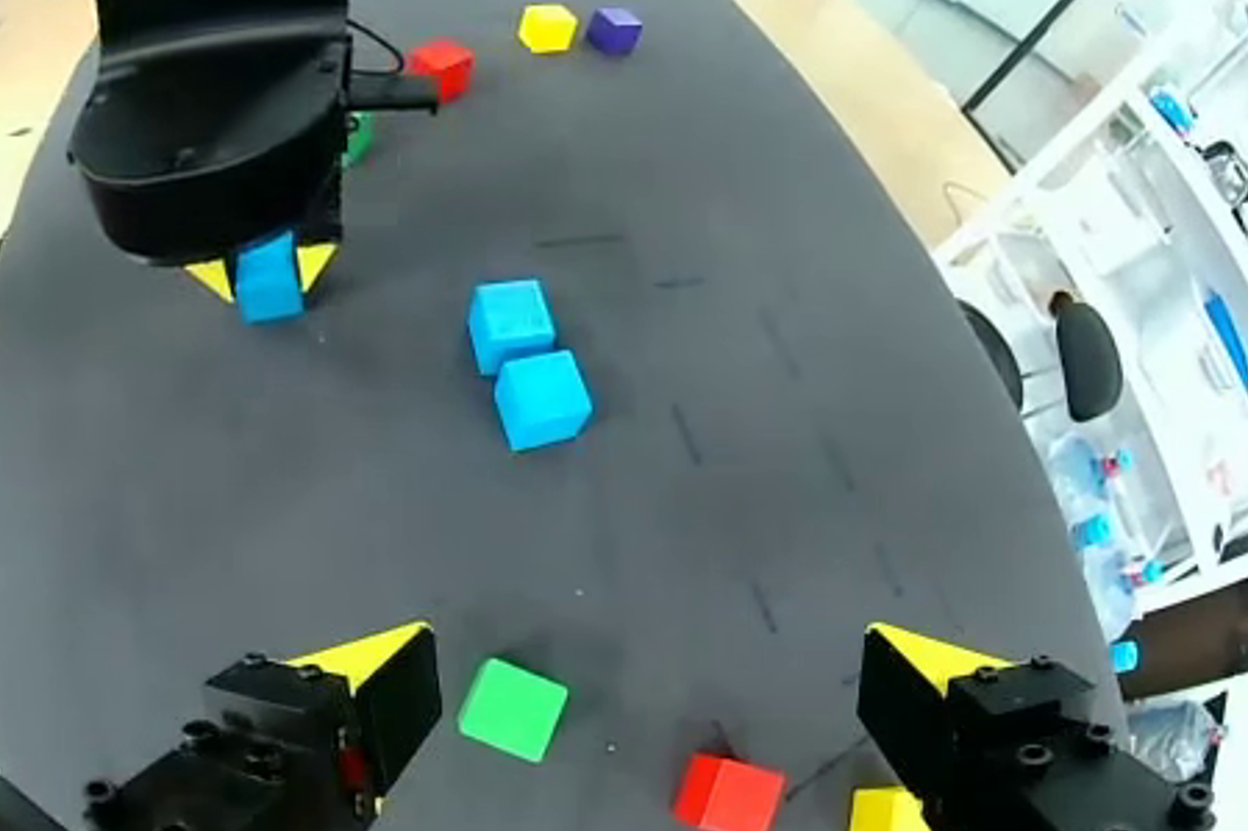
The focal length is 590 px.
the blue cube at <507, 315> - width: 35 millimeters
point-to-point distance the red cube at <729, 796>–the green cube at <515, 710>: 88 millimeters
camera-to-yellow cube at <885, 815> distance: 216 millimeters
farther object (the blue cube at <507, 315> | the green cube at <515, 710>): The blue cube
